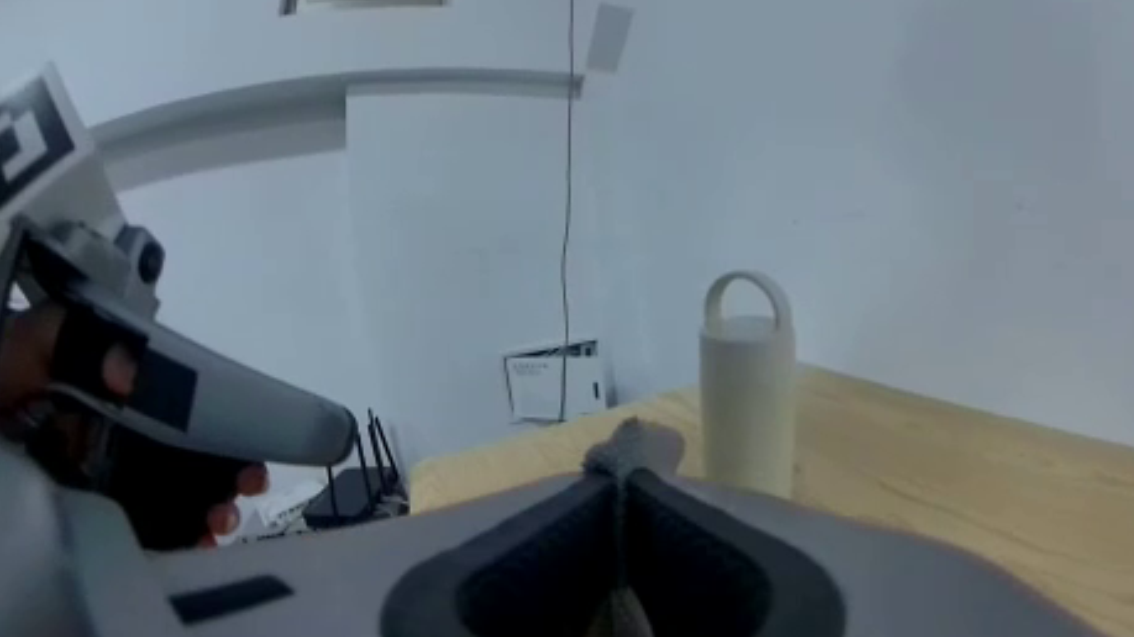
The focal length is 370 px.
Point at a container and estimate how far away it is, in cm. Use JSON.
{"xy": [747, 388], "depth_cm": 20.3}
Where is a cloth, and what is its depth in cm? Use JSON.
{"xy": [631, 450], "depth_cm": 11.1}
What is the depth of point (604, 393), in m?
1.005
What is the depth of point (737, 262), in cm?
72.6
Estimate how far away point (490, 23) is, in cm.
87.1
